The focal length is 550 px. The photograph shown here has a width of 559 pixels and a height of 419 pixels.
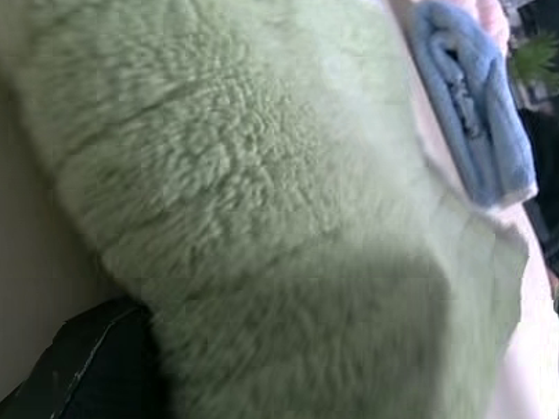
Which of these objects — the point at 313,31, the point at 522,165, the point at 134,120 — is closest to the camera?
the point at 134,120

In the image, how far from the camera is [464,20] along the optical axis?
0.39m

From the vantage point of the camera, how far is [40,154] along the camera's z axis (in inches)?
3.10

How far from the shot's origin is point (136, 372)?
74mm

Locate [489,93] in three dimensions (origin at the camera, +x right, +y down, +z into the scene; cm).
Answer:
(15.3, -8.5, 39.4)

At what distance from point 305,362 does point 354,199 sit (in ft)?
0.09

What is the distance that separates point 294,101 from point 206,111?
0.02 metres

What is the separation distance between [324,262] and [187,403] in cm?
2.8

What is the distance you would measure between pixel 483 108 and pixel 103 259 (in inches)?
14.71

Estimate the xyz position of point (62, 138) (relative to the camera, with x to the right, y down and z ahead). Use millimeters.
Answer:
(-29, -9, 77)

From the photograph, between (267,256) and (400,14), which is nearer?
(267,256)

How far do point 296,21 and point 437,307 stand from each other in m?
0.06

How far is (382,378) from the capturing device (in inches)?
2.90

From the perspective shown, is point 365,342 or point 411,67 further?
point 411,67

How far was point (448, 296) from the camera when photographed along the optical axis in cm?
9.0

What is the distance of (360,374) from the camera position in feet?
0.24

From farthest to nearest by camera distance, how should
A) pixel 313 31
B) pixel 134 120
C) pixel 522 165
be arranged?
1. pixel 522 165
2. pixel 313 31
3. pixel 134 120

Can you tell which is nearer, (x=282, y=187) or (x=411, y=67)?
(x=282, y=187)

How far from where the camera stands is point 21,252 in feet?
0.25

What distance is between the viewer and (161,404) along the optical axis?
79 mm

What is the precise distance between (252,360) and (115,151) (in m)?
0.03

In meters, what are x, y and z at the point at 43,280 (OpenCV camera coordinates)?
(-0.033, 0.010, 0.077)

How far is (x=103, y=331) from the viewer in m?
0.07
